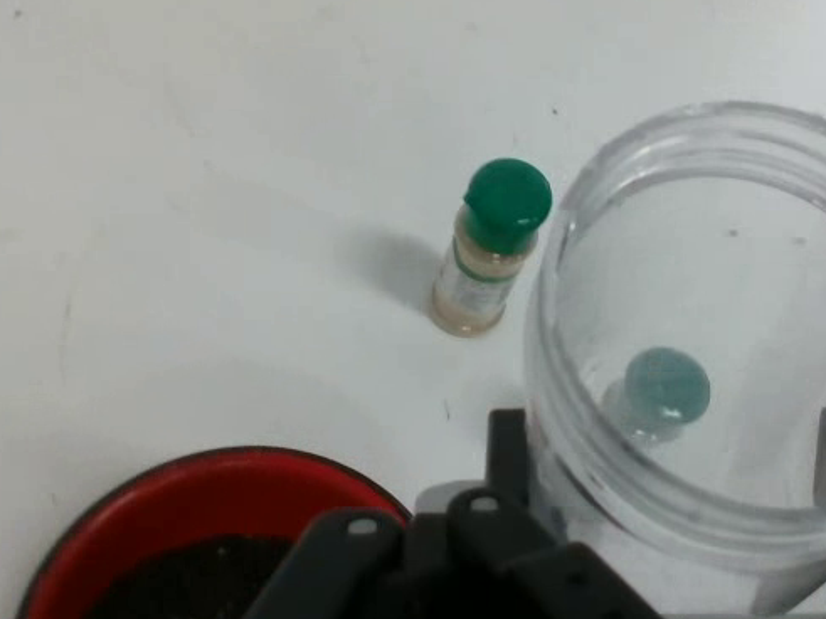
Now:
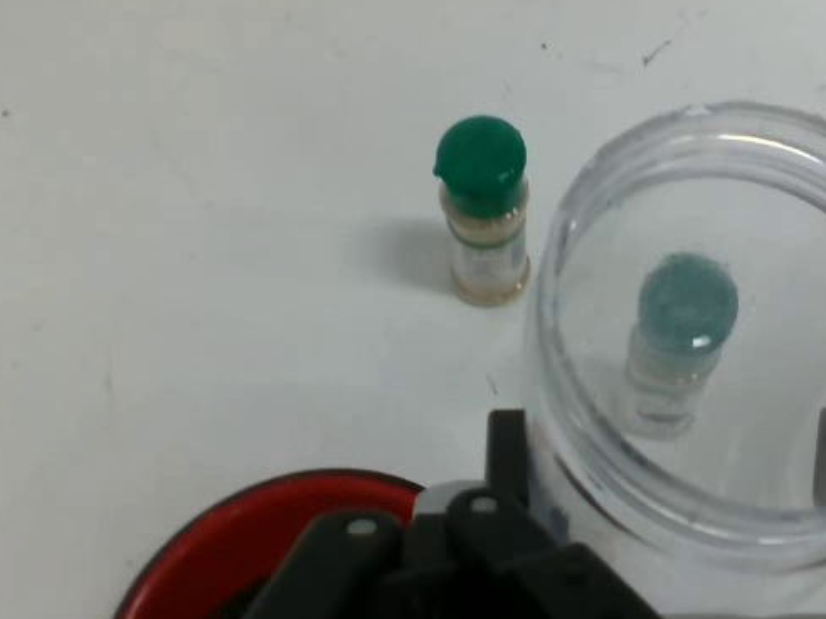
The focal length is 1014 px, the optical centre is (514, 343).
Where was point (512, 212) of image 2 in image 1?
[516, 256]
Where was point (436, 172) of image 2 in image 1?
[465, 197]
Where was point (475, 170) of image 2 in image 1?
[502, 207]
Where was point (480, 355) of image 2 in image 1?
[442, 379]
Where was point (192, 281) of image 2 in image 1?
[175, 238]
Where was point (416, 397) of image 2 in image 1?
[374, 404]
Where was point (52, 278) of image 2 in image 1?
[31, 197]
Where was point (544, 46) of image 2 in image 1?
[554, 110]
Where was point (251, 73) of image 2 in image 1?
[274, 55]
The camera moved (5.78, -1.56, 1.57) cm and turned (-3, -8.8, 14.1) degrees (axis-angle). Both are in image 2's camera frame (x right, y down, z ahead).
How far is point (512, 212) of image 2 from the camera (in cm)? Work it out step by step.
In image 1: (516, 256)
Lens distortion: small
With the camera's turn undone = (516, 256) rotated by (3, 8.8, -14.1) degrees = (644, 184)
Shift in x = 644 − 512 = 132 px
Pixels from centre = 644 − 514 = 130 px
Depth = (focal length × move right − pixels from centre × move ahead) ÷ shift = (1014 × 5.78 − 130 × 1.57) ÷ 132 = (5860.92 − 204.1) ÷ 132 = 5656.82 ÷ 132 = 42.9 cm
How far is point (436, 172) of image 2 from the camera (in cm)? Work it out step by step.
In image 1: (465, 197)
Lens distortion: small
With the camera's turn undone = (465, 197) rotated by (3, 8.8, -14.1) degrees = (579, 140)
Shift in x = 579 − 436 = 143 px
Pixels from centre = 579 − 514 = 65 px
Depth = (focal length × move right − pixels from centre × move ahead) ÷ shift = (1014 × 5.78 − 65 × 1.57) ÷ 143 = (5860.92 − 102.05) ÷ 143 = 5758.87 ÷ 143 = 40.3 cm
